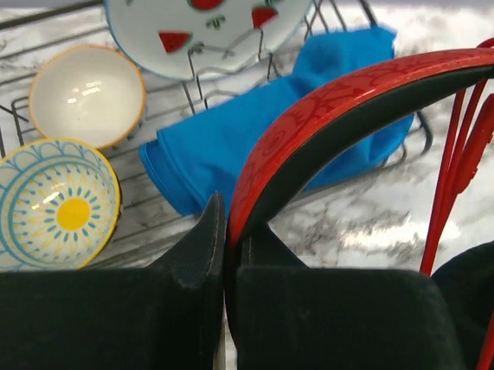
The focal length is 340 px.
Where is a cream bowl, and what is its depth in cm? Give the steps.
Location: (86, 95)
Edge pixels: (32, 82), (144, 107)
Size in the image = √((144 - 32)² + (107 - 82)²) = 115 px
Real size ≈ 11.5 cm
Distance = focal length · real size / size in the image = 340 · 11.5 / 115 = 34.0 cm
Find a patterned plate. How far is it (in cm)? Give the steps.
Location: (182, 13)
Edge pixels: (106, 17), (302, 17)
Size in the image = 302 - 106 = 196 px
Real size ≈ 20.2 cm
Distance = focal length · real size / size in the image = 340 · 20.2 / 196 = 35.0 cm
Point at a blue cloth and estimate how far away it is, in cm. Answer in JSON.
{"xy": [196, 157], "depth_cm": 30.7}
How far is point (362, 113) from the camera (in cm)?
9.2
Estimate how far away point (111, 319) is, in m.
0.031
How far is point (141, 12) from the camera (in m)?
0.308
